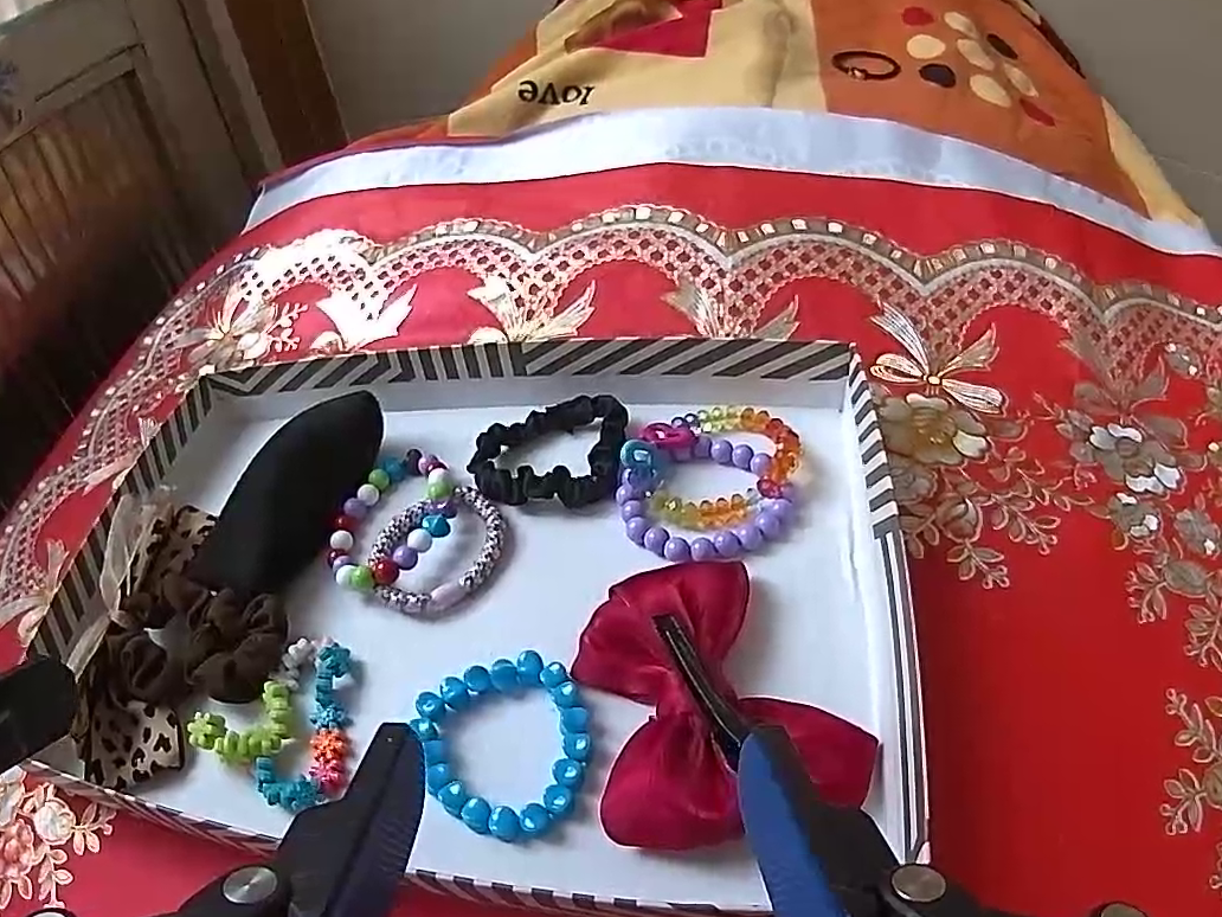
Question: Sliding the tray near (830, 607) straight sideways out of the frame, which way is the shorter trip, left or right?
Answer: right

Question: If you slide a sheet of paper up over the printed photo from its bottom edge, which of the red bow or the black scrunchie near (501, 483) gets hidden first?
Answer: the red bow

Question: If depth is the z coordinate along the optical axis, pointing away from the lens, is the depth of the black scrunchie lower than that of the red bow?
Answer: no

